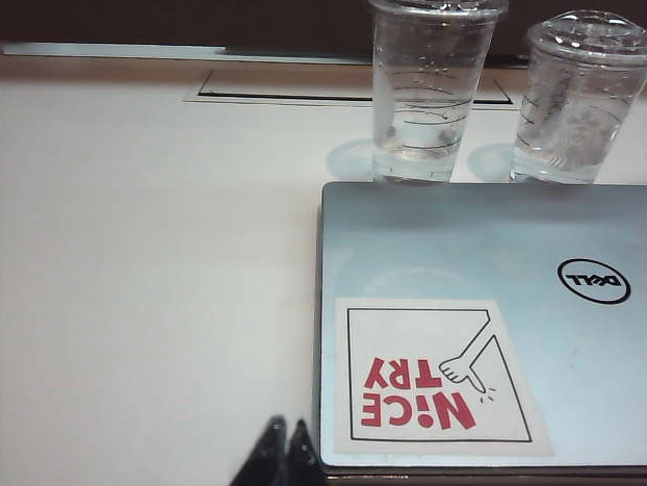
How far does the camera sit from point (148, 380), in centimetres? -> That's 24.6 cm.
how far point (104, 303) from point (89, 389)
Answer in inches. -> Around 2.5 in.
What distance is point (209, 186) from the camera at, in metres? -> About 0.405 m.
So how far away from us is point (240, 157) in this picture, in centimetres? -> About 44.8 cm.
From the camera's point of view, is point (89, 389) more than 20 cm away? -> Yes
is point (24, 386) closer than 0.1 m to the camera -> No
